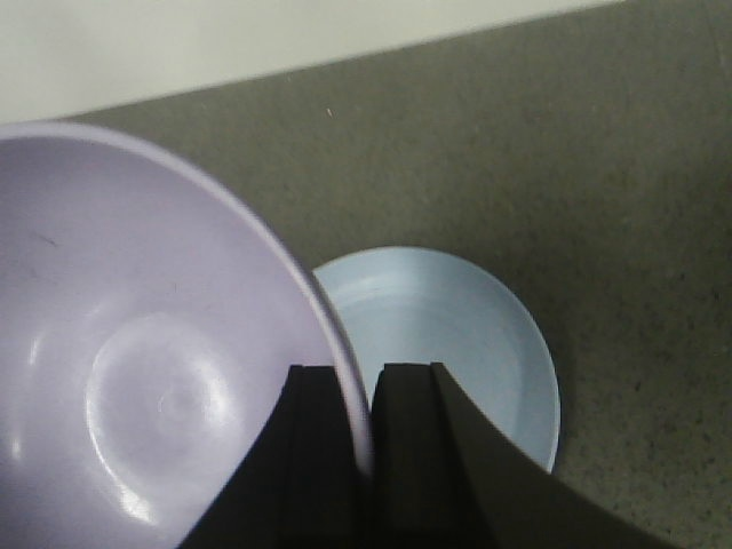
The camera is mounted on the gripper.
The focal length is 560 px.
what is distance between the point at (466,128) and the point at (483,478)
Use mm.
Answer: Estimated: 437 mm.
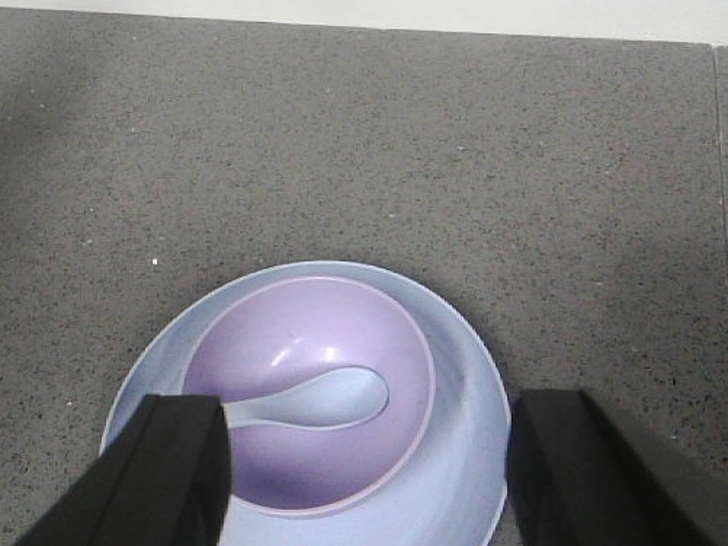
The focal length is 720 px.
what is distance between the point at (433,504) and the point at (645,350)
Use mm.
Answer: Estimated: 156 mm.
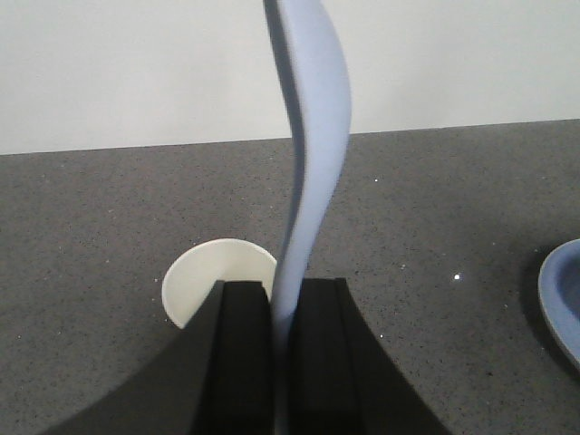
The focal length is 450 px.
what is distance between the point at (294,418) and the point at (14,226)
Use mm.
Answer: Estimated: 565 mm.
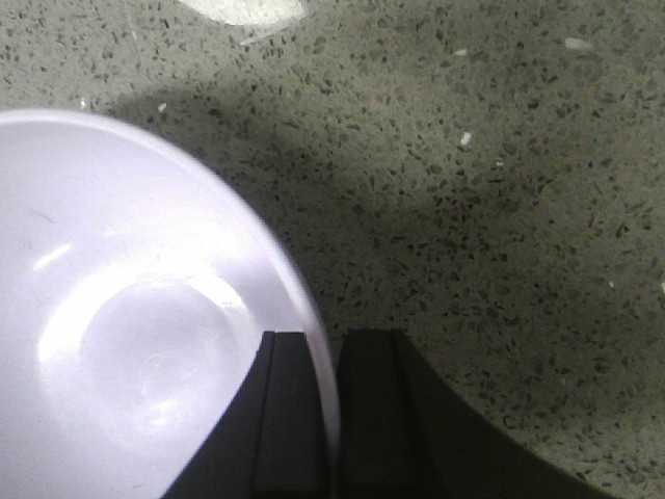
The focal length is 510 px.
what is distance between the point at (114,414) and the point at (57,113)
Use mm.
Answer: Estimated: 91 mm.
